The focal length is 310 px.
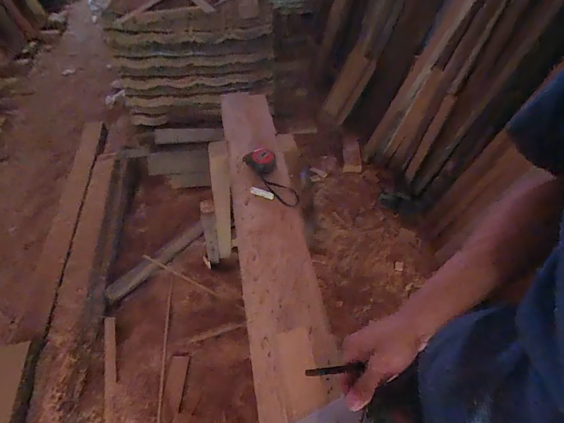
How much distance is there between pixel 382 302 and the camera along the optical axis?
1.36 m

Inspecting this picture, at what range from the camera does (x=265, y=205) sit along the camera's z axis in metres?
0.71

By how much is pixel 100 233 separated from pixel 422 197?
1.73 meters

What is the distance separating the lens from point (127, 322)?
1228mm

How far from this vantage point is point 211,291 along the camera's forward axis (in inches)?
53.14

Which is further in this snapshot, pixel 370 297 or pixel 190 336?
pixel 370 297

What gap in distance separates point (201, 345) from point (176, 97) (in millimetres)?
1534

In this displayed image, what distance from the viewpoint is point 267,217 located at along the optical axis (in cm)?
69.6

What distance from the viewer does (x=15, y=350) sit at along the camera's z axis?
3.323 feet

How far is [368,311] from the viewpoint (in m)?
1.33

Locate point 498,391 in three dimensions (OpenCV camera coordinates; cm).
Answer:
(23.1, 19.2, 33.1)

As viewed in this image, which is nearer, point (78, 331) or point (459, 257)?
point (459, 257)

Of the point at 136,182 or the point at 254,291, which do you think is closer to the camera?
the point at 254,291

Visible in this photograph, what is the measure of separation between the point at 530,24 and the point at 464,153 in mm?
516

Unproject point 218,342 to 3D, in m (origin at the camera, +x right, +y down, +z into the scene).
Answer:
(-0.244, 0.505, 1.190)

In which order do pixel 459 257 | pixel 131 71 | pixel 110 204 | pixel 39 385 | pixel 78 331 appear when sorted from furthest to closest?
pixel 131 71 > pixel 110 204 > pixel 78 331 > pixel 39 385 > pixel 459 257

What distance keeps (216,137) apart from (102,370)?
1290mm

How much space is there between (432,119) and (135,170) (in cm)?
155.5

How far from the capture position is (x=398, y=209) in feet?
5.30

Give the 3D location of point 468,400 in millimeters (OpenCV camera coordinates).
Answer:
(215, 218, 358)

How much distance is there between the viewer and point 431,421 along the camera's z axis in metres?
0.39

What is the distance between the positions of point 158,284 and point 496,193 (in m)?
1.46

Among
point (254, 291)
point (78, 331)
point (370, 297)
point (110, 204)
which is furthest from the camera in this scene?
point (110, 204)
